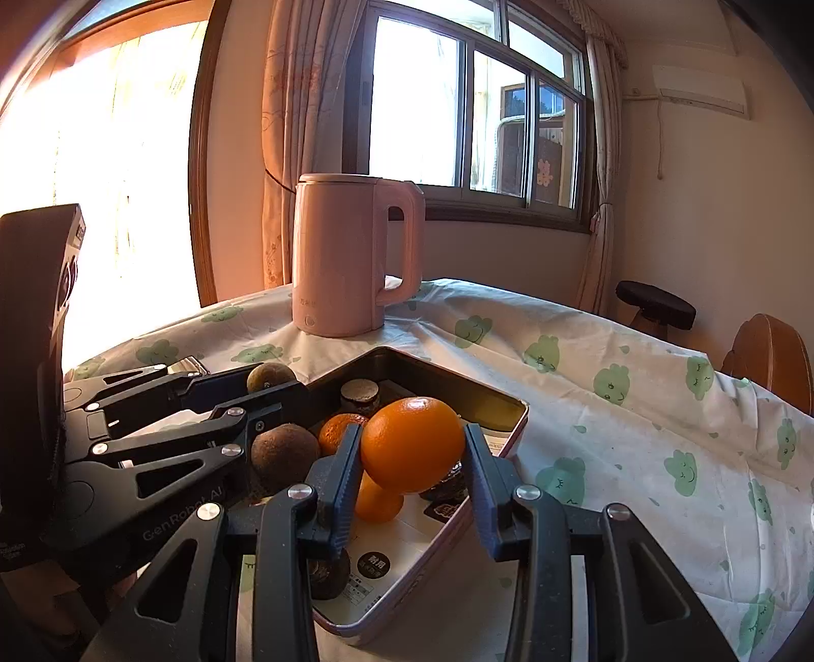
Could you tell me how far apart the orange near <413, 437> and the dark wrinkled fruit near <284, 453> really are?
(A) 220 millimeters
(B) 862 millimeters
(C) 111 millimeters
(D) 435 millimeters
(C) 111 millimeters
